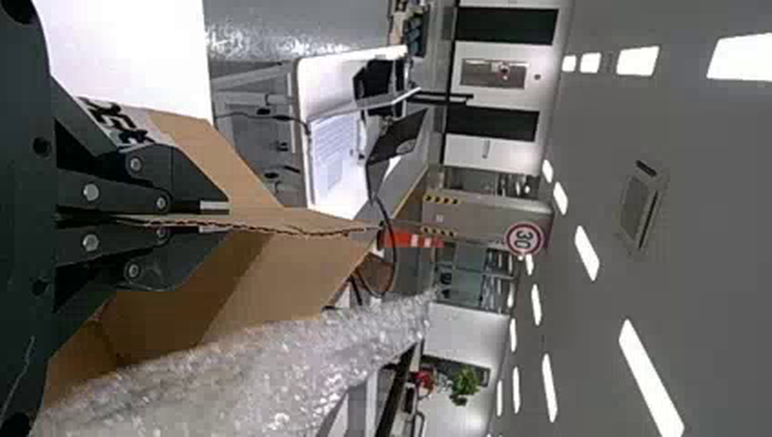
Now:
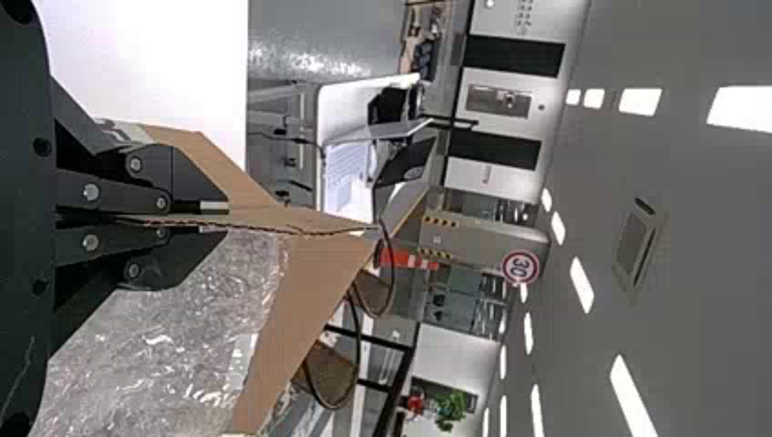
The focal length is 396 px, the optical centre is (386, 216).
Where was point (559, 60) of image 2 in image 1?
[553, 27]
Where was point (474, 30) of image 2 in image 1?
[464, 1]
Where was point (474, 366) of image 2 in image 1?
[484, 341]
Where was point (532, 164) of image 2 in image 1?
[531, 136]
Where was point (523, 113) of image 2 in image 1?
[519, 84]
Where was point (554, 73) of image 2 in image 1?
[548, 40]
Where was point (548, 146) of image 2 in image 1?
[547, 117]
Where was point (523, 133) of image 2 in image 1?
[520, 105]
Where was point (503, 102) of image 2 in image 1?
[498, 75]
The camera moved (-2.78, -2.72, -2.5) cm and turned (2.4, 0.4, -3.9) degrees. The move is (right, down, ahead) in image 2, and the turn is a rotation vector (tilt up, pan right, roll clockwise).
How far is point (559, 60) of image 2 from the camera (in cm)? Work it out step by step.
Same point in image 1: (553, 27)
Lens distortion: small
Corrected for the turn = (553, 27) rotated by (-2.4, -0.4, 3.9) degrees = (558, 59)
Shift in x = 558 − 559 = -1 px, too small to triangulate
Estimated depth ≈ 818.9 cm
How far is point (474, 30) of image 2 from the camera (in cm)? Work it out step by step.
Same point in image 1: (464, 1)
Lens distortion: small
Corrected for the turn = (464, 1) rotated by (-2.4, -0.4, 3.9) degrees = (473, 28)
Shift in y = 28 − 30 = -2 px, too small to triangulate
Estimated depth ≈ 838.6 cm
